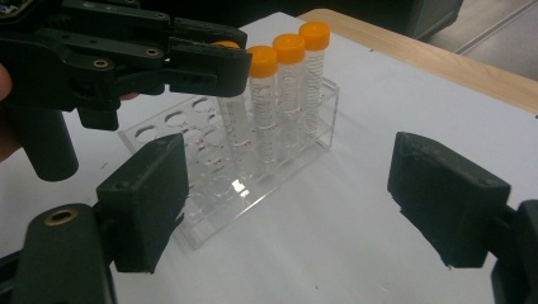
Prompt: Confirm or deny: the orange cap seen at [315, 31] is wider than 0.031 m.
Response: no

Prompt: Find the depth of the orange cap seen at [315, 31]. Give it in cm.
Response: Around 17.8 cm.

